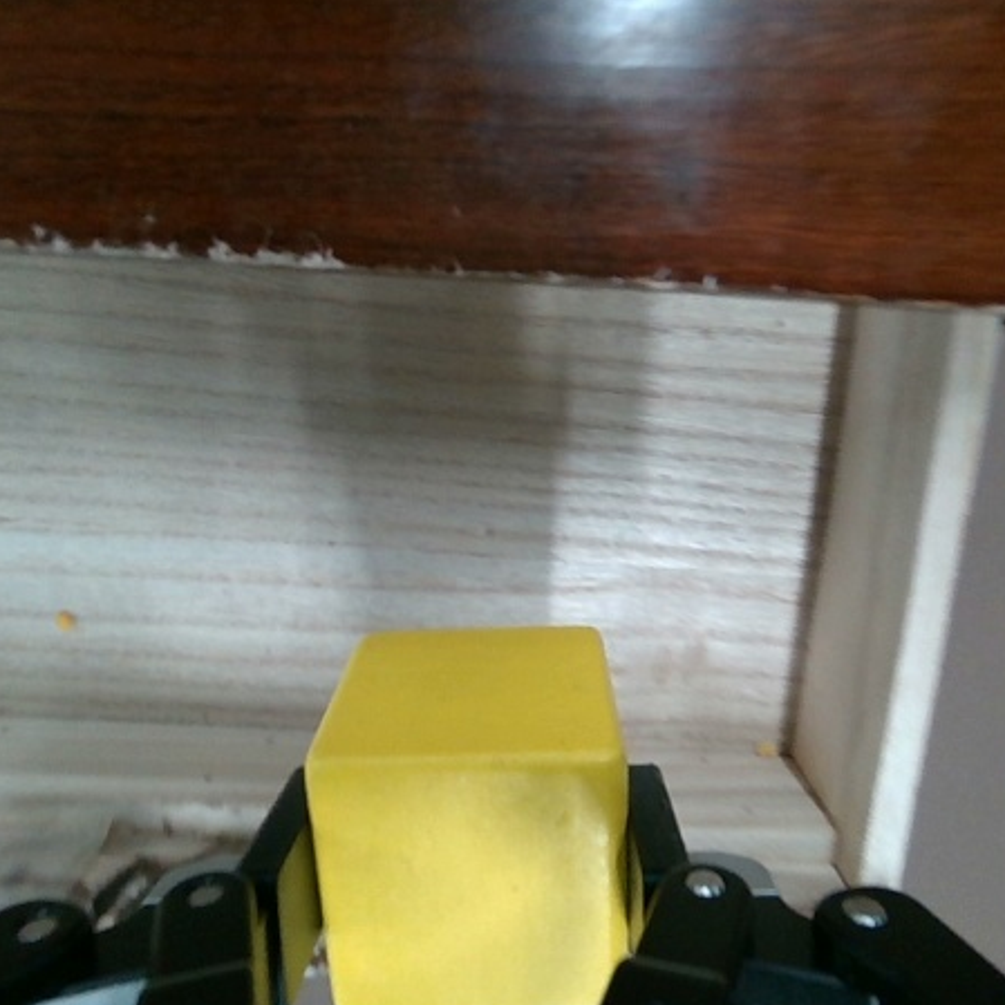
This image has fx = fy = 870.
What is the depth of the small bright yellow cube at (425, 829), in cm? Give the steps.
Physical size ~ 4.9 cm
Opposite edges: (314, 843), (627, 806)
Size in pixels = sqrt((627 - 314)**2 + (843 - 806)**2) = 315 px
Depth = focal length * physical size / size in pixels = 870 * 4.9 / 315 = 13.5 cm
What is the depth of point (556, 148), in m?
0.135
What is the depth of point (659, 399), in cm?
23.2
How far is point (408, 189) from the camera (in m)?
0.136
